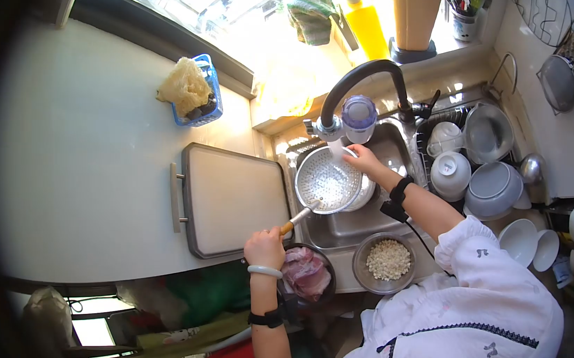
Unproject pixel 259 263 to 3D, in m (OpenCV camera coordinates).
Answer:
(-0.055, 0.162, 0.386)

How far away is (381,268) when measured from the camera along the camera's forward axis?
510 millimetres

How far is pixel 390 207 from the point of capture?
445mm

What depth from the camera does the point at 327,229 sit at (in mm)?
777

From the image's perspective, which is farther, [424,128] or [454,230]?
[424,128]

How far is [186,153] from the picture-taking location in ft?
1.470

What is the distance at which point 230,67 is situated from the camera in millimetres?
629

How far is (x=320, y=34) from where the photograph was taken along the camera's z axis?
366 millimetres

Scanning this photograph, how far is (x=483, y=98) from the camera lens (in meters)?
0.378

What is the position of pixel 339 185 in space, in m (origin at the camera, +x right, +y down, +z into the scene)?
(0.139, 0.018, 0.560)

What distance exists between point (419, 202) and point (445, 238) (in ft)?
0.352

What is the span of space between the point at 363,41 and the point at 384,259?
56.3cm

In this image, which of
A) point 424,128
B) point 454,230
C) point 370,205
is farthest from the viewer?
point 370,205

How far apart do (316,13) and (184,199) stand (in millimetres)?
461

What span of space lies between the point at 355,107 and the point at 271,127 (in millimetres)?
421

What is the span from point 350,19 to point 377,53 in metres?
0.142

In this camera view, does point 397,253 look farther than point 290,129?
No

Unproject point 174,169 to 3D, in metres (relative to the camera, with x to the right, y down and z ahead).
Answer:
(-0.240, -0.019, 0.412)

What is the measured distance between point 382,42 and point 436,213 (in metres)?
0.419

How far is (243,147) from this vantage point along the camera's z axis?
27.16 inches

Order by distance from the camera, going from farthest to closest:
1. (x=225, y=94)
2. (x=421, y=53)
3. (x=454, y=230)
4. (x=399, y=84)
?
(x=225, y=94) > (x=421, y=53) > (x=399, y=84) > (x=454, y=230)

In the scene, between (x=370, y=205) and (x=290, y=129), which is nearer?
(x=290, y=129)

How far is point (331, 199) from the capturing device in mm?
557
